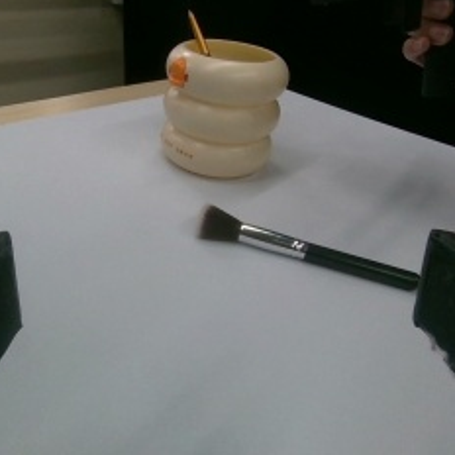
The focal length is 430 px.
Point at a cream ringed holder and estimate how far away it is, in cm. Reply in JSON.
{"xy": [226, 106], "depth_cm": 33.3}
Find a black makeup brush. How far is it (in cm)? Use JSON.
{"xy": [306, 248], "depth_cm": 28.3}
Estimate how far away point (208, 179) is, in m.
0.37
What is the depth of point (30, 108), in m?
0.52
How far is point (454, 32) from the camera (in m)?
0.31
